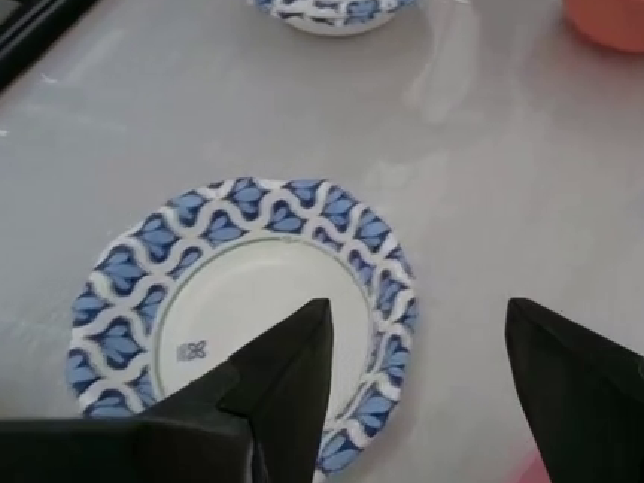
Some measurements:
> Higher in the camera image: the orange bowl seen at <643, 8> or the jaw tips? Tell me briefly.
In the camera image, the orange bowl seen at <643, 8> appears higher than the jaw tips.
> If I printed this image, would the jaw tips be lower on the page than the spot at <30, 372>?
No.
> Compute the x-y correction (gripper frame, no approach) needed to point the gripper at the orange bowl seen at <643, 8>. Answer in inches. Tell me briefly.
You'd move 8.2 inches to the right and 3.9 inches up.
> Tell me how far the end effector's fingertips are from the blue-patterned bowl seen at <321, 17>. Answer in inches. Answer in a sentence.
Distance from the claw tips to the blue-patterned bowl seen at <321, 17> is estimated at 15.2 inches.
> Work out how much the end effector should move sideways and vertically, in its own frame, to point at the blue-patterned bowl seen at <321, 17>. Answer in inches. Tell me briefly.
It's 2.3 inches to the left and 3.7 inches up.
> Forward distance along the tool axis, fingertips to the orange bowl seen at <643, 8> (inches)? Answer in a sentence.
To be level with the orange bowl seen at <643, 8>, the gripper must still advance 13.3 inches.
